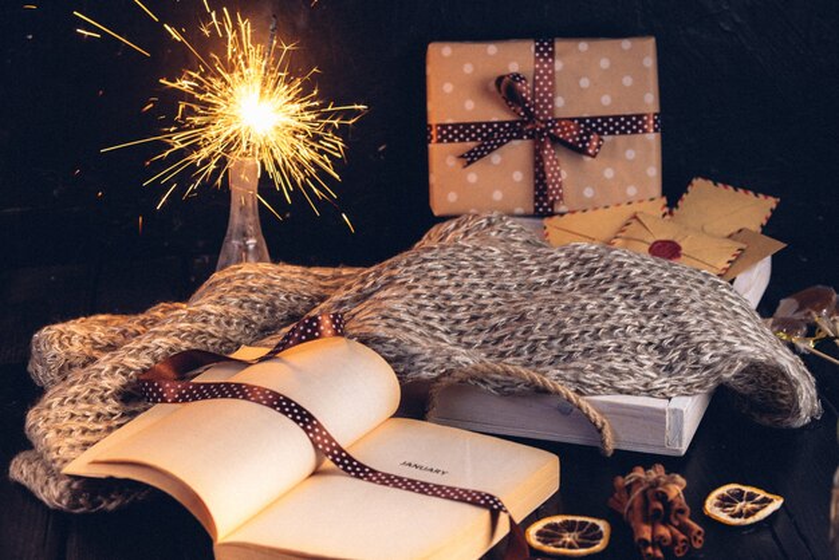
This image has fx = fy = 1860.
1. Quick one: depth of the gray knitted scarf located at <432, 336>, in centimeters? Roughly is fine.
Roughly 152 centimeters.
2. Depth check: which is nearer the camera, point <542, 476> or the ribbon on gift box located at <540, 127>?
Looks like point <542, 476>.
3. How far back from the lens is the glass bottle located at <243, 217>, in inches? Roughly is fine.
The camera is 68 inches from the glass bottle located at <243, 217>.
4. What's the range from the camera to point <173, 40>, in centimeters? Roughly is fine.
The depth is 185 centimeters.
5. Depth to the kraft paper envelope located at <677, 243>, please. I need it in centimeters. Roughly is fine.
Around 174 centimeters.
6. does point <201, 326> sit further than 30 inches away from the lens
Yes.
